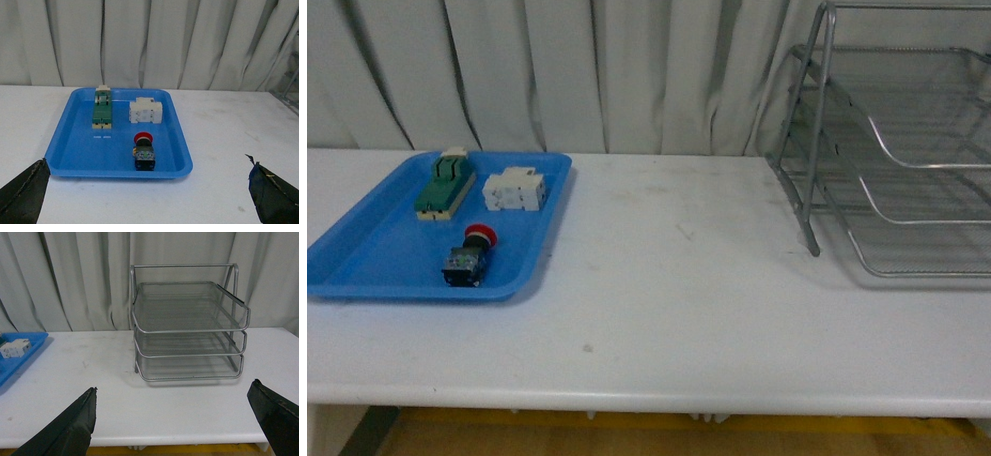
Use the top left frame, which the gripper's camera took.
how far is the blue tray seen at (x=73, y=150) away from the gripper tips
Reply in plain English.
Approximately 43.0 cm.

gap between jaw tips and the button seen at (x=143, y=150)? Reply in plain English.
roughly 36.6 cm

